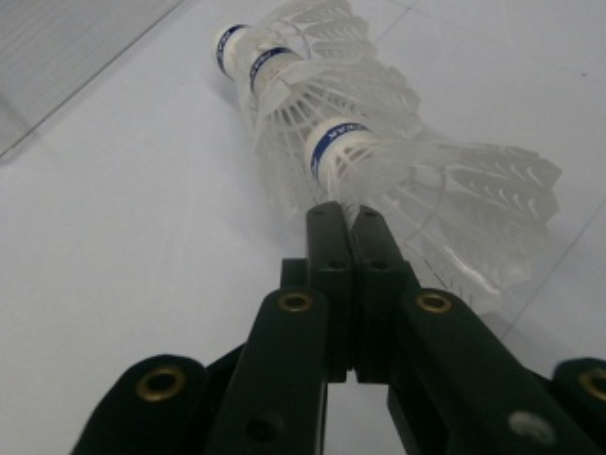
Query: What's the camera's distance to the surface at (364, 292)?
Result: It's 3.1 inches away.
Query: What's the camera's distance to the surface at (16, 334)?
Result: It's 7.0 inches away.
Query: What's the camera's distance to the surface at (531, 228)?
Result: It's 5.0 inches away.
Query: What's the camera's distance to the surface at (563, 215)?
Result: It's 5.8 inches away.
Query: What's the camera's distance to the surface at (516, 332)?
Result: It's 5.3 inches away.
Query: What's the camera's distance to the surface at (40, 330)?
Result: It's 6.9 inches away.
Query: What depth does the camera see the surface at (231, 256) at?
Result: Close to 6.7 inches.
